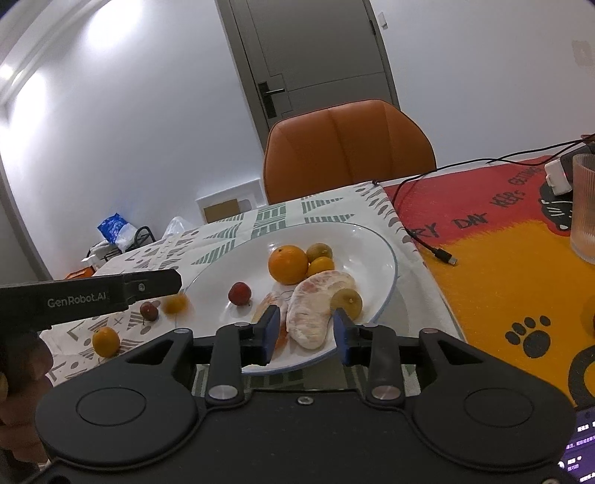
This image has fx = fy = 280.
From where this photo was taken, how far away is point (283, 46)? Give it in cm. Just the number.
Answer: 134.1
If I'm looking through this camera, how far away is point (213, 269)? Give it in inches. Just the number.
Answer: 11.9
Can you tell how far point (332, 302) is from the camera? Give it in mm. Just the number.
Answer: 223
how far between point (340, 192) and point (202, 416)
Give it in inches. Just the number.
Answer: 19.2
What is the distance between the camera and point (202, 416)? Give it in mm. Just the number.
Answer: 48
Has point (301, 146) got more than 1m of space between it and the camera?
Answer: no
